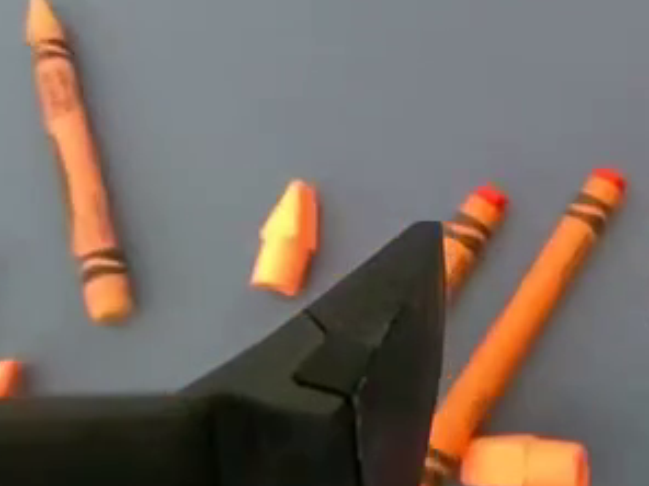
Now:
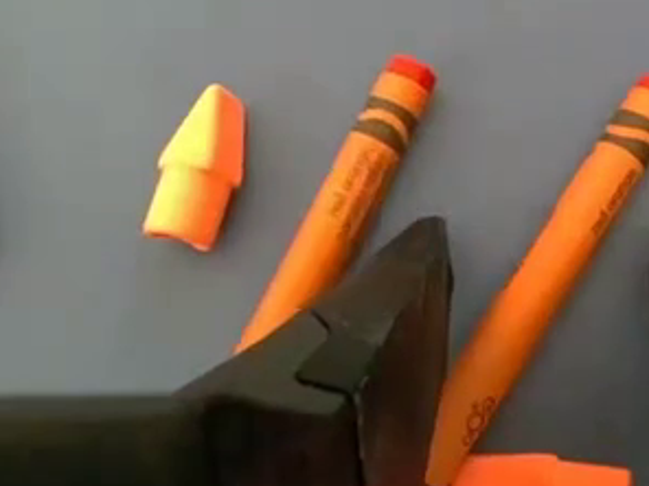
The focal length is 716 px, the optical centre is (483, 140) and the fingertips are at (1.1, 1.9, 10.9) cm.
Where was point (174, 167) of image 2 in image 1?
[271, 237]
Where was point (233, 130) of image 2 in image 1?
[310, 211]
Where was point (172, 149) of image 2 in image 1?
[269, 225]
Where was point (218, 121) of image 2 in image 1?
[299, 205]
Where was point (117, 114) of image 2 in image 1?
[230, 201]
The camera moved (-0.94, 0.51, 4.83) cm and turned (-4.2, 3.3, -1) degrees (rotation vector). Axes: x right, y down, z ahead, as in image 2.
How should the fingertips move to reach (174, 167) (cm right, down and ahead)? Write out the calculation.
Match in image 1: (271, 237)
Lens distortion: small
With the camera's turn undone = (271, 237) rotated by (4.2, -3.3, 1) degrees = (226, 181)
Disparity in x = 226 - 174 = 52 px
Pixels from centre = 226 - 483 = -257 px
Depth = (focal length * move right - pixels from centre * move ahead) / disparity = (716 * (-0.94) - (-257) * 4.83) / 52 = (-673.04 - (-1241.31)) / 52 = 568.27 / 52 = 10.9 cm
Right of the camera = (x - centre x) * depth / focal length = (174 - 483) * 10.9 / 716 = -4.7 cm
Down from the camera = (y - centre y) * depth / focal length = (167 - 140) * 10.9 / 716 = 0.4 cm
Offset = (right, down, depth) - fingertips = (-4.7, 0.4, 10.9) - (1.1, 1.9, 10.9) = (-5.8, -1.5, 0.0) cm
Is that point where the fingertips would close? no
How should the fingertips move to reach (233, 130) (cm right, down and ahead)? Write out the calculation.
Match in image 1: (310, 211)
Lens distortion: small
With the camera's turn undone = (310, 211) rotated by (4.2, -3.3, 1) degrees = (266, 156)
Disparity in x = 266 - 233 = 33 px
Pixels from centre = 266 - 483 = -217 px
Depth = (focal length * move right - pixels from centre * move ahead) / disparity = (716 * (-0.94) - (-217) * 4.83) / 33 = (-673.04 - (-1048.11)) / 33 = 375.07 / 33 = 11.4 cm
Right of the camera = (x - centre x) * depth / focal length = (233 - 483) * 11.4 / 716 = -4.0 cm
Down from the camera = (y - centre y) * depth / focal length = (130 - 140) * 11.4 / 716 = -0.2 cm
Offset = (right, down, depth) - fingertips = (-4.0, -0.2, 11.4) - (1.1, 1.9, 10.9) = (-5.1, -2.1, 0.5) cm
Is that point where the fingertips would close? no
